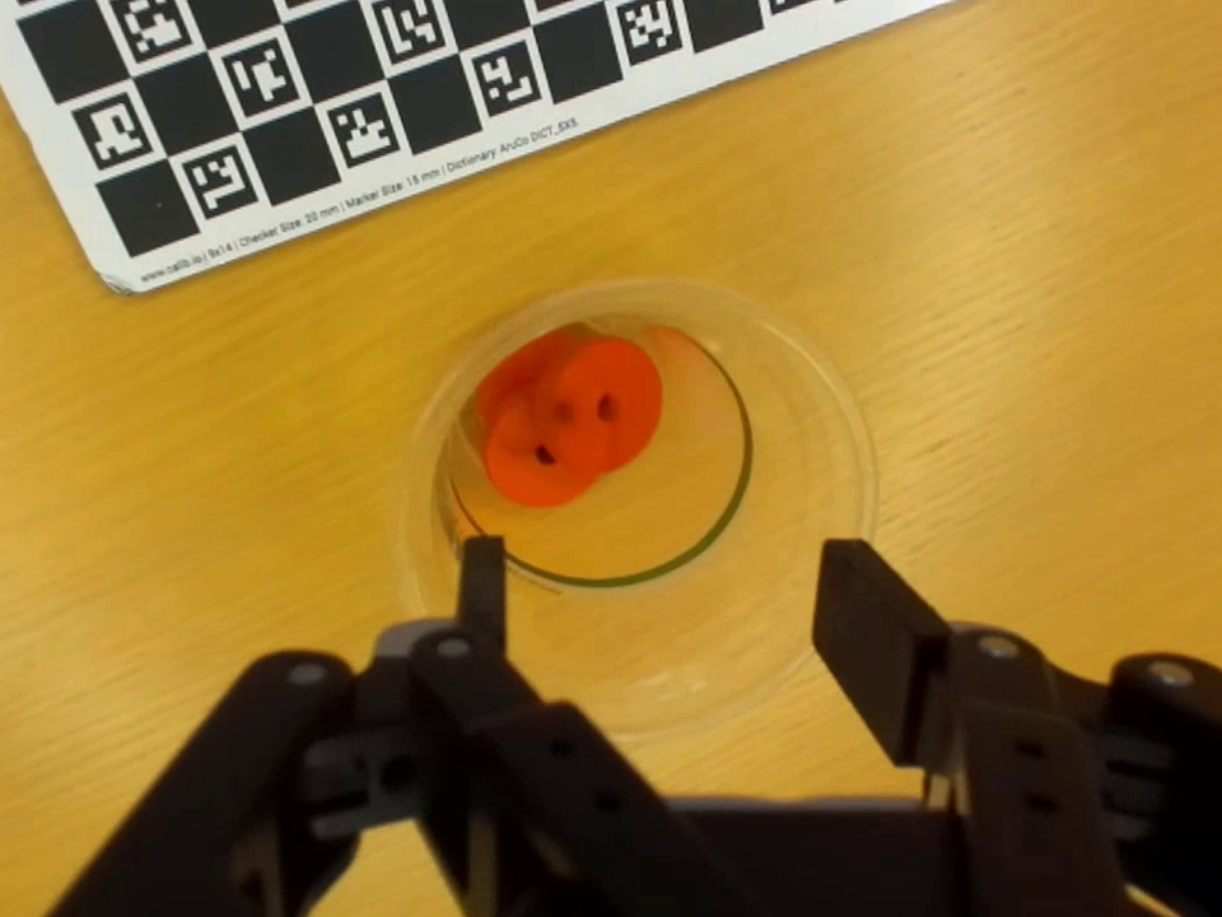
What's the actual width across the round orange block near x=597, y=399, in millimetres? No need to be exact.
The real width of the round orange block near x=597, y=399 is roughly 38 millimeters.

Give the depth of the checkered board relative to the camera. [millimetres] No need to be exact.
The scene depth at the checkered board is 240 millimeters.

